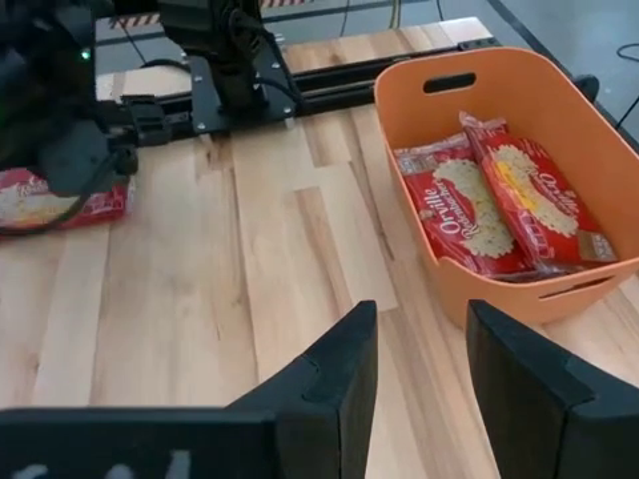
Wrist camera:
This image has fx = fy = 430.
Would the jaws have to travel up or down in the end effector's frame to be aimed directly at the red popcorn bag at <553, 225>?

The gripper should go down.

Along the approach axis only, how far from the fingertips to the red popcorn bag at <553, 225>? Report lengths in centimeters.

Approx. 25.1 cm.

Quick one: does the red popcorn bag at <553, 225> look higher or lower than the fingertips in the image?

The red popcorn bag at <553, 225> is higher in the image.

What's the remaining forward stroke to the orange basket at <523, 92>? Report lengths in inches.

About 15.6 in along the axis.

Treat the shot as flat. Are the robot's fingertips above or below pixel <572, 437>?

The robot's fingertips appear above pixel <572, 437> in the shot.

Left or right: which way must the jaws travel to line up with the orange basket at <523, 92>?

The answer is right.

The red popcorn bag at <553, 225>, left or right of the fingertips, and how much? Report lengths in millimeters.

Probably 131 mm to the right.

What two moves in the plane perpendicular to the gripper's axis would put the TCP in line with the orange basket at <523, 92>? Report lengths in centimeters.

It's 13.8 cm to the right and 4.4 cm up in the gripper's frame.

